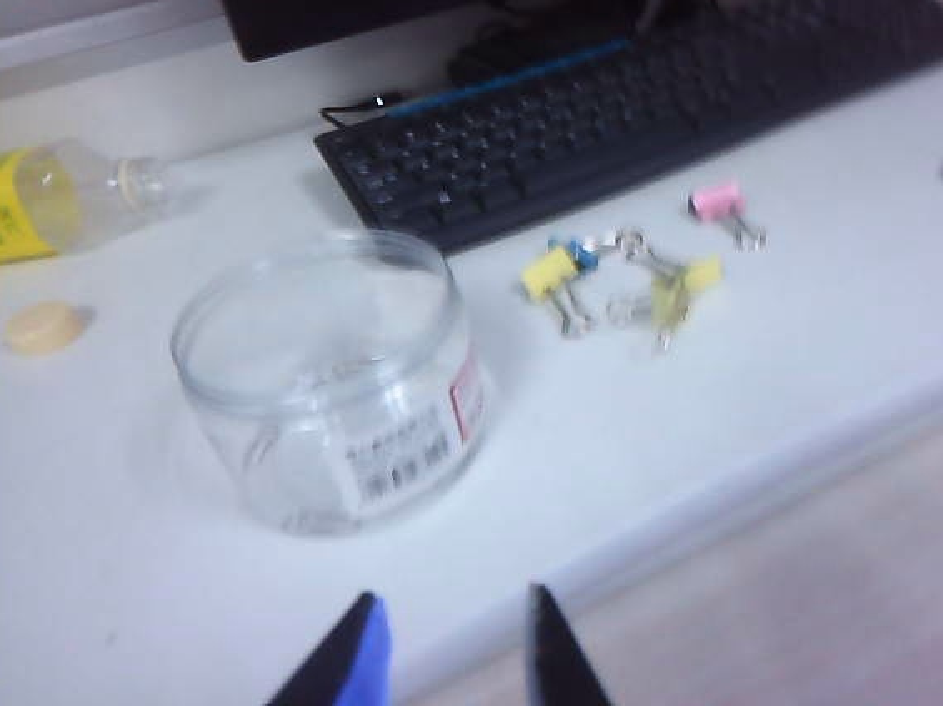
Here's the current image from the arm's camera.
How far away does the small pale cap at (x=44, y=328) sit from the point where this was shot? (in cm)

Around 37.6 cm

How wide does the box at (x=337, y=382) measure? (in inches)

Around 3.8 in

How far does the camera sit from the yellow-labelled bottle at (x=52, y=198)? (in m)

Around 0.440 m

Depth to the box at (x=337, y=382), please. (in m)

Around 0.232 m

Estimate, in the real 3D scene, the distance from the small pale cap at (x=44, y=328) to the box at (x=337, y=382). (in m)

Around 0.232 m

